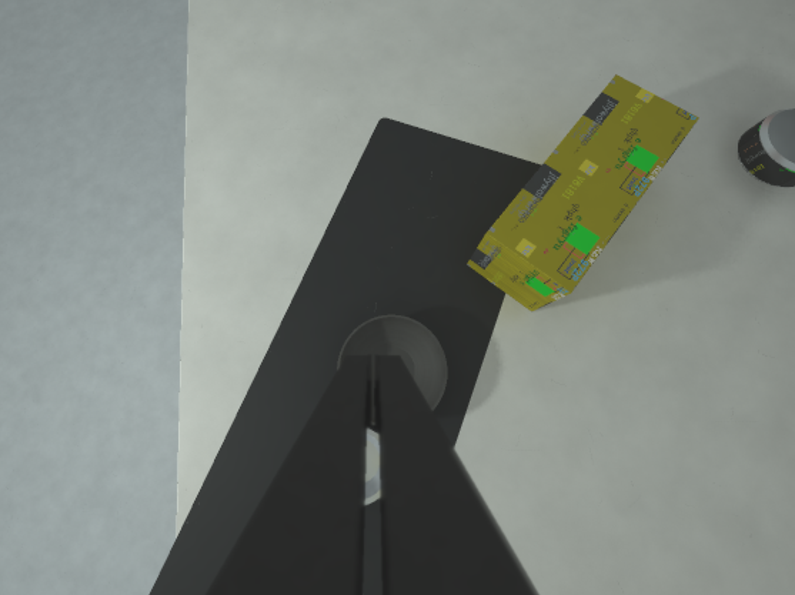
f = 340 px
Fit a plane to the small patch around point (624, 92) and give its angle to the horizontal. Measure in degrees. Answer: ~0°
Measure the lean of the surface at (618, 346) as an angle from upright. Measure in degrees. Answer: ~90°
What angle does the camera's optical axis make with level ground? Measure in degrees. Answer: ~77°
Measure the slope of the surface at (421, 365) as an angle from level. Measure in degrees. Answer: ~27°
